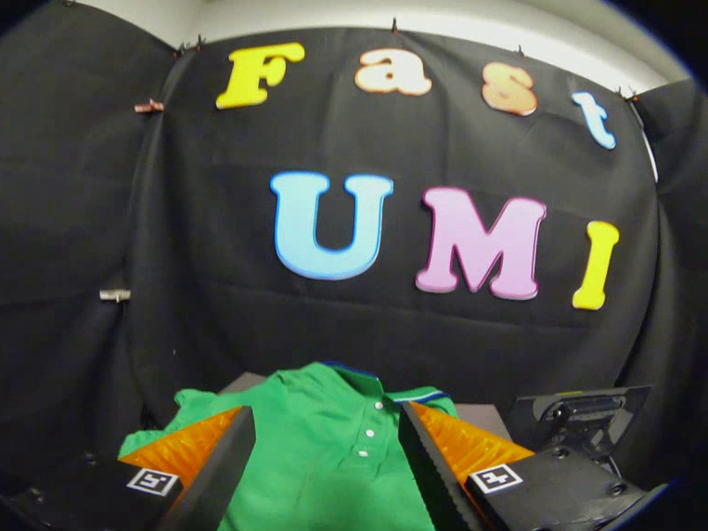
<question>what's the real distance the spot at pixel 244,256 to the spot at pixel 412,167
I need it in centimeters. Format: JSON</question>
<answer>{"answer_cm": 57.2}</answer>
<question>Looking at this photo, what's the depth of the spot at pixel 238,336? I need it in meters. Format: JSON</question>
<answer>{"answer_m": 0.870}</answer>
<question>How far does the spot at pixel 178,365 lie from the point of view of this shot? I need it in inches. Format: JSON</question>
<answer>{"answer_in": 35.1}</answer>
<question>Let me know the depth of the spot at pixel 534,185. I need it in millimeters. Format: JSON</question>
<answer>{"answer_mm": 796}</answer>
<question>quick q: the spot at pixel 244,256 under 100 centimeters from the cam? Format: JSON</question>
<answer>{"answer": true}</answer>
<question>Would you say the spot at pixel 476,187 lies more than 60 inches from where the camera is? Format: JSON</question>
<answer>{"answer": false}</answer>
